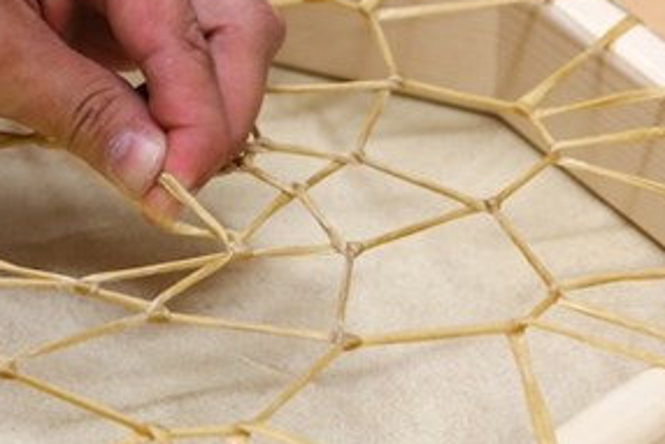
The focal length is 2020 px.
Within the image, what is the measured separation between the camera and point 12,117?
716 millimetres

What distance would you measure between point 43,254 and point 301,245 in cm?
10

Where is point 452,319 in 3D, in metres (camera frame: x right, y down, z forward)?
(0.04, 0.03, 0.73)

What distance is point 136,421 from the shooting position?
63 centimetres

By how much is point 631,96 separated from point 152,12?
18cm

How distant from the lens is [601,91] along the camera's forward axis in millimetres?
796

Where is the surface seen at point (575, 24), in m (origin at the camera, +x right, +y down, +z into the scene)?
(0.09, -0.08, 0.80)

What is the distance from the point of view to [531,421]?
0.66 m

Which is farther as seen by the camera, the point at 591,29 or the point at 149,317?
the point at 591,29

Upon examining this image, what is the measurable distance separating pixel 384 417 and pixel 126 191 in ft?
0.39

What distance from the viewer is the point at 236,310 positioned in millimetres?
724

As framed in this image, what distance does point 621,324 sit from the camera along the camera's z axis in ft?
2.18

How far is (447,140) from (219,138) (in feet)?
0.46

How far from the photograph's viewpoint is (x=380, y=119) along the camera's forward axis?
832 mm

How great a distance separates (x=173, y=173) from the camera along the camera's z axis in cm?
70

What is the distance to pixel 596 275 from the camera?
748 millimetres

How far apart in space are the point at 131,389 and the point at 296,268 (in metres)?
0.09

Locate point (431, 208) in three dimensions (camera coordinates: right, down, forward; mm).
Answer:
(38, -5, 790)

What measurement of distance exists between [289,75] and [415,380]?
0.21 m
